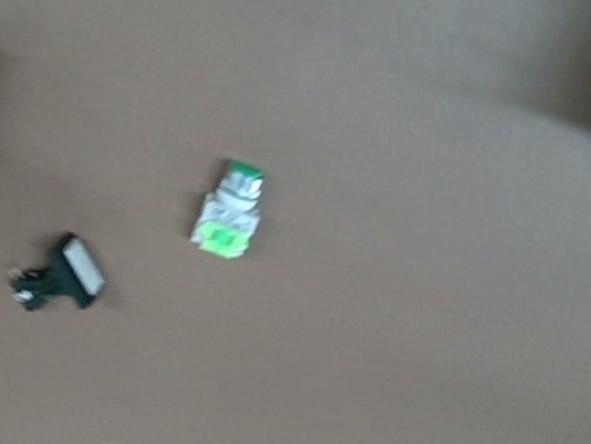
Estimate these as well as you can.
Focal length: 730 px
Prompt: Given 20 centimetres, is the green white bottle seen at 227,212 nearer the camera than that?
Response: no

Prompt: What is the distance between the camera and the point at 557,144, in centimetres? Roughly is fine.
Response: That's 56 centimetres.

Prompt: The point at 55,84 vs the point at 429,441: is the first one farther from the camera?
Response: no

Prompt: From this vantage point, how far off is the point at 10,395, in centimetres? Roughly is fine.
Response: I'd say 56 centimetres.

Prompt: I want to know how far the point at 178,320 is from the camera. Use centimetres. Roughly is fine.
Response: The camera is 56 centimetres from the point at 178,320.

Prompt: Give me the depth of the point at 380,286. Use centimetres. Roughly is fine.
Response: The point at 380,286 sits about 57 centimetres away.

